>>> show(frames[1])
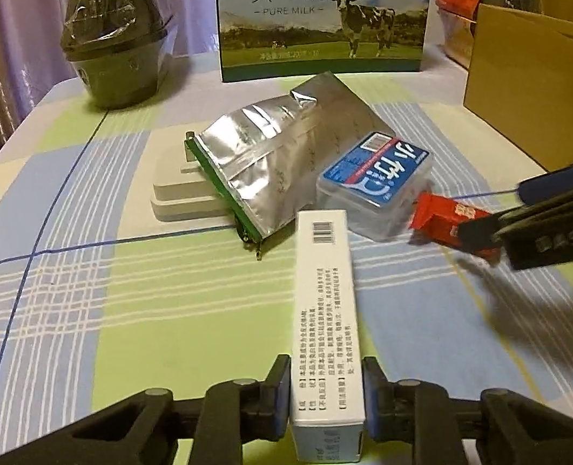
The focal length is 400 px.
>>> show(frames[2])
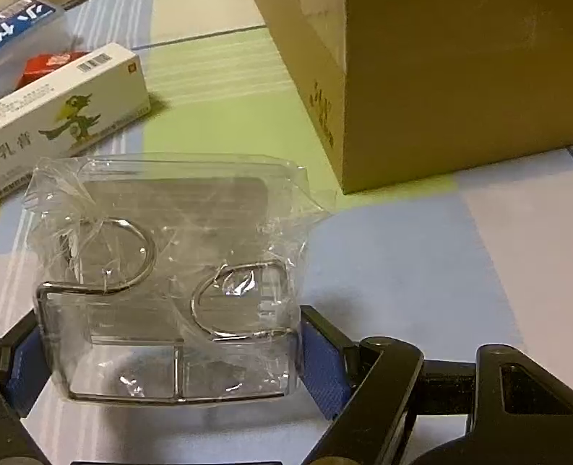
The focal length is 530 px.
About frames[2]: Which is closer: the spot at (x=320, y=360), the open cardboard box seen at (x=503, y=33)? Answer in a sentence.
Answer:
Of the spot at (x=320, y=360) and the open cardboard box seen at (x=503, y=33), the one in front from the camera's view is the spot at (x=320, y=360).
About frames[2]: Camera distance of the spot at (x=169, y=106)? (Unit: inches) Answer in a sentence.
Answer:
Along the camera's viewing axis, the spot at (x=169, y=106) is 11.6 inches out.
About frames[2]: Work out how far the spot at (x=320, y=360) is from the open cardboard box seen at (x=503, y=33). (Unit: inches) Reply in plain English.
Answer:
Straight-line distance, the spot at (x=320, y=360) to the open cardboard box seen at (x=503, y=33): 6.1 inches.
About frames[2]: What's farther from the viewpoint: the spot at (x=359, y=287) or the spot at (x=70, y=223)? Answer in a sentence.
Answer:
As for the spot at (x=359, y=287) and the spot at (x=70, y=223), the farther away is the spot at (x=359, y=287).
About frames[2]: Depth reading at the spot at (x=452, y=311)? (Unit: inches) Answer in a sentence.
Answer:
The picture puts the spot at (x=452, y=311) at a depth of 8.0 inches.
